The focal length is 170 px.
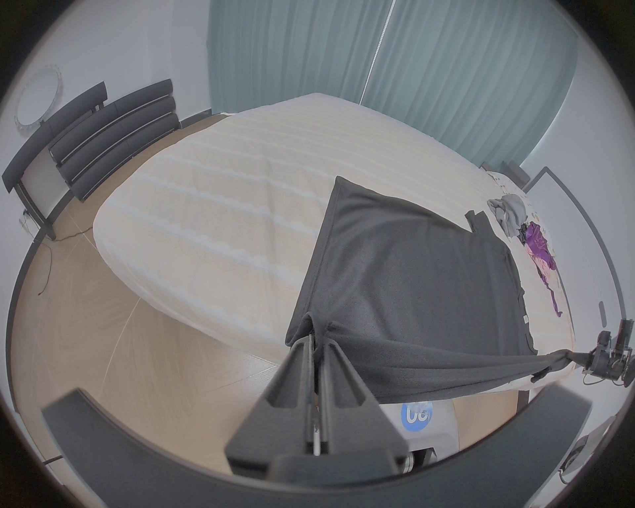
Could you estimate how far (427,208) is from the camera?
358 millimetres

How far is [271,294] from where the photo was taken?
0.193 meters

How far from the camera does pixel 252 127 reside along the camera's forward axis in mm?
420

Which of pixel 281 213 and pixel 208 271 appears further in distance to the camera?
pixel 281 213

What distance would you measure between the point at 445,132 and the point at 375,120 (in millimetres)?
957

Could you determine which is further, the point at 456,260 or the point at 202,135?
the point at 202,135

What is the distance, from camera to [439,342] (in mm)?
190

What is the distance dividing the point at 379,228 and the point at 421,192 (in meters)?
0.238

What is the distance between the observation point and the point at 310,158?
1.188ft

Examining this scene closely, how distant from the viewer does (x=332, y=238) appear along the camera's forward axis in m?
0.246

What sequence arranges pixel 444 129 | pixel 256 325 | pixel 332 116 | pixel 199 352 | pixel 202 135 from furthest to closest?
pixel 444 129 → pixel 332 116 → pixel 199 352 → pixel 202 135 → pixel 256 325

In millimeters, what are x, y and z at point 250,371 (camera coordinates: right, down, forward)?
(-215, 380, 468)

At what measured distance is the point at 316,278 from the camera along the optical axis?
0.690ft

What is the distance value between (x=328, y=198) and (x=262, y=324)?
0.230 m

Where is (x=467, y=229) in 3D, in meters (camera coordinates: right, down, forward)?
(0.397, -0.065, 0.361)

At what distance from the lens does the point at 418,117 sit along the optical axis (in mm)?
1075

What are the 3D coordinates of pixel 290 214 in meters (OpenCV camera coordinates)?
(-0.041, -0.061, 0.260)

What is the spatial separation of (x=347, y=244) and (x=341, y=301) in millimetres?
85

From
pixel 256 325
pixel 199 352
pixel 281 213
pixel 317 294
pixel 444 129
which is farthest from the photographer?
pixel 444 129

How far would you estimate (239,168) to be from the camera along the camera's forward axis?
0.300 m

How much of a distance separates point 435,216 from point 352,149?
11.36 inches

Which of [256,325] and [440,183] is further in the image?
[440,183]

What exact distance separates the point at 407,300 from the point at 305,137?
18.73 inches
